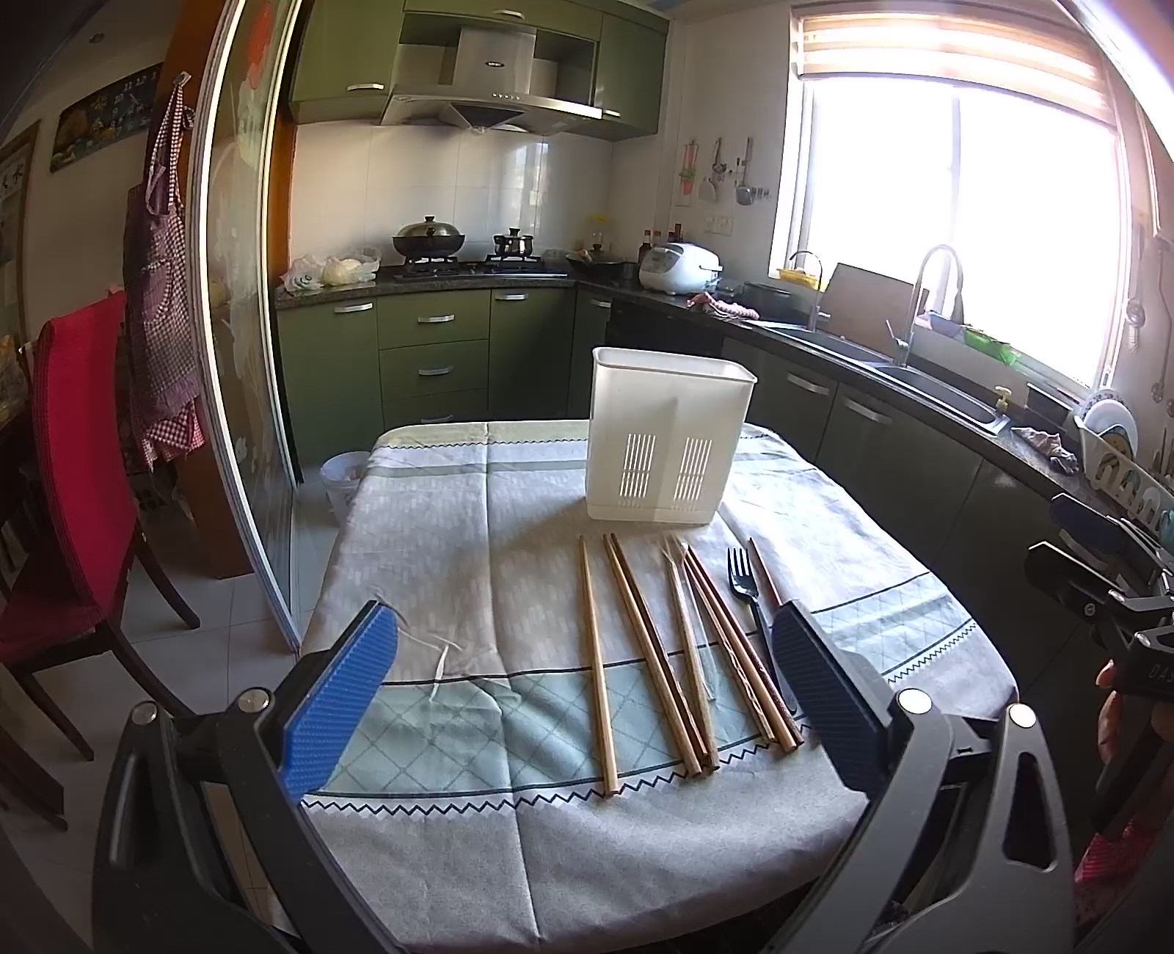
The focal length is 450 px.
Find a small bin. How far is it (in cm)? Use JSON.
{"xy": [666, 415], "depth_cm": 38.7}
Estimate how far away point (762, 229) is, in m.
1.581
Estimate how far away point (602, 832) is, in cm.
18.9
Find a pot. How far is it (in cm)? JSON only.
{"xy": [422, 240], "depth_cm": 158.9}
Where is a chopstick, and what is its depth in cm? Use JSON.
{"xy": [588, 594], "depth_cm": 35.1}
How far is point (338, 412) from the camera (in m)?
1.634
